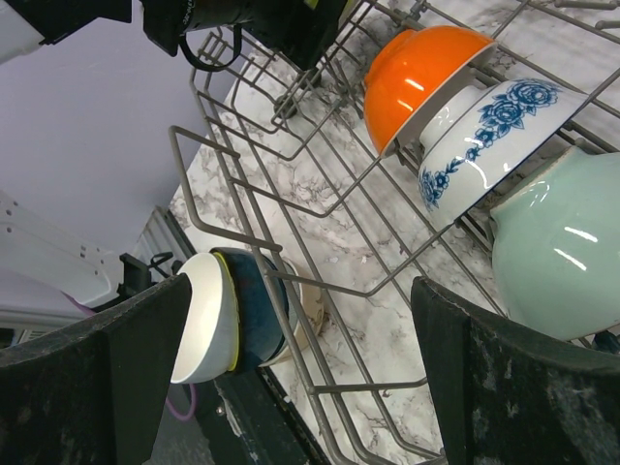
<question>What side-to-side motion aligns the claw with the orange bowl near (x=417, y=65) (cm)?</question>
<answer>Right by 7.8 centimetres</answer>
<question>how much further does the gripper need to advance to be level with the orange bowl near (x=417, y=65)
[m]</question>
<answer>Roughly 0.176 metres</answer>
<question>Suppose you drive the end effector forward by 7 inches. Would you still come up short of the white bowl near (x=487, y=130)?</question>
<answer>Nope</answer>
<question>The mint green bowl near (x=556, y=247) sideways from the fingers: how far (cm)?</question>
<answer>Right by 11.7 centimetres</answer>
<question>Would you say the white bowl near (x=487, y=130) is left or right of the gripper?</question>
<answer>Right</answer>
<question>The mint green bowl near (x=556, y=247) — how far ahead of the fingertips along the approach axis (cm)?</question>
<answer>Roughly 2.4 centimetres</answer>
